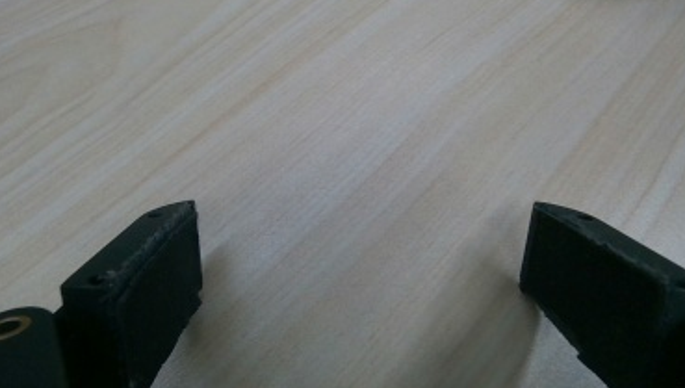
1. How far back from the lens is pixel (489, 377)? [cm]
Pixel (489, 377) sits about 9.7 cm away.
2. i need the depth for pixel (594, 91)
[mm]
Around 137 mm.
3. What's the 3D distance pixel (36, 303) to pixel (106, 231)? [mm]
I get 24 mm.
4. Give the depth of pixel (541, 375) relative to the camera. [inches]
Depth: 3.8 in.
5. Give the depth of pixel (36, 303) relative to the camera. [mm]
I'd estimate 100 mm.
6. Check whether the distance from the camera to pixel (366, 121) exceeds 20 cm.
no
